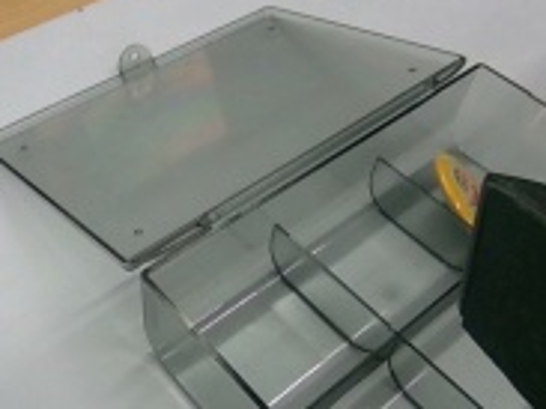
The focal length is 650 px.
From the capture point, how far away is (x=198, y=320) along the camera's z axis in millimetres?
240

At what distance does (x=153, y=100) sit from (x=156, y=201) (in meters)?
0.067

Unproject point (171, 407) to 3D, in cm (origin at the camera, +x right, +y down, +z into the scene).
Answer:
(-3.5, 7.0, 21.9)

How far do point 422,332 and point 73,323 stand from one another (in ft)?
0.433

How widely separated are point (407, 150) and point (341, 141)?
2.24 inches

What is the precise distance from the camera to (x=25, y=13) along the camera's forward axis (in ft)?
1.269

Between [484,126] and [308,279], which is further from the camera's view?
[484,126]

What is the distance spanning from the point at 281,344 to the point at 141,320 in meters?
0.053

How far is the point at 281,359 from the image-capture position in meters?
0.237

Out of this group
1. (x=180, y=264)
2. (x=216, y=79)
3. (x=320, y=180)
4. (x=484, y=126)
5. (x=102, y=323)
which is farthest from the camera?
(x=216, y=79)

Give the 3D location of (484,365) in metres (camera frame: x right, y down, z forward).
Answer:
(0.077, 0.060, 0.248)

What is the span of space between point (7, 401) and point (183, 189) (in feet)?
0.385

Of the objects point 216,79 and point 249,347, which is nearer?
point 249,347

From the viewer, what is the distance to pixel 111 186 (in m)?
0.280

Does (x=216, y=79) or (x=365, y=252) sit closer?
(x=365, y=252)

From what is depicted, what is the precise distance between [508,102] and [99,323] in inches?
7.60

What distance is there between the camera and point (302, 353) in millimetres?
240

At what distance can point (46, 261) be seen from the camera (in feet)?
0.820

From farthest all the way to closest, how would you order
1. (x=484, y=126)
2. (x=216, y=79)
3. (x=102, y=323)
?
(x=216, y=79) > (x=484, y=126) > (x=102, y=323)

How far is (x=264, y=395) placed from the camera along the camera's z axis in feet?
0.742

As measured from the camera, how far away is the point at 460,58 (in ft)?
0.980

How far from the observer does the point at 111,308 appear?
241 mm

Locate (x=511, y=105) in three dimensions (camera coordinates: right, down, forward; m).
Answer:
(0.098, -0.041, 0.291)
